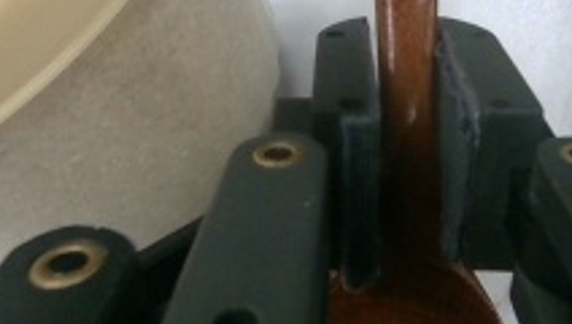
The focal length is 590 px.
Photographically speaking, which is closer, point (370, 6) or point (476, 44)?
point (476, 44)

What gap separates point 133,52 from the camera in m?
0.16

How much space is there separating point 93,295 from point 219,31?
0.14 meters

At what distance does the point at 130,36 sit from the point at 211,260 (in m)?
0.11

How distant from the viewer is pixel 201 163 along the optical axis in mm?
210

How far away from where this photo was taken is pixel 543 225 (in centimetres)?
7.5

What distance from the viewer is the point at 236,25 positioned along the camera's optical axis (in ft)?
0.66

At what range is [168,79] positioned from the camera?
177mm

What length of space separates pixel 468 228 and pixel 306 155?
2.9 centimetres

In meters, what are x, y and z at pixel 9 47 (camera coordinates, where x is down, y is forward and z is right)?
(-0.023, 0.123, -0.055)

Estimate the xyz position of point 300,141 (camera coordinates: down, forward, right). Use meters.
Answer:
(-0.003, 0.086, 0.002)

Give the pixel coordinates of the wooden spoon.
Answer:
(403, 4)

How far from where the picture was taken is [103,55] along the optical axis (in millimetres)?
153

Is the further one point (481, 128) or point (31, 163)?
point (31, 163)

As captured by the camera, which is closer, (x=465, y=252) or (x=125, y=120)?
(x=465, y=252)

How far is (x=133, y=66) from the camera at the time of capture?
0.535 ft

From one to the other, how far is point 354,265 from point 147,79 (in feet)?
0.33

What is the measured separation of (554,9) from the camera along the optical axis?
0.800 feet
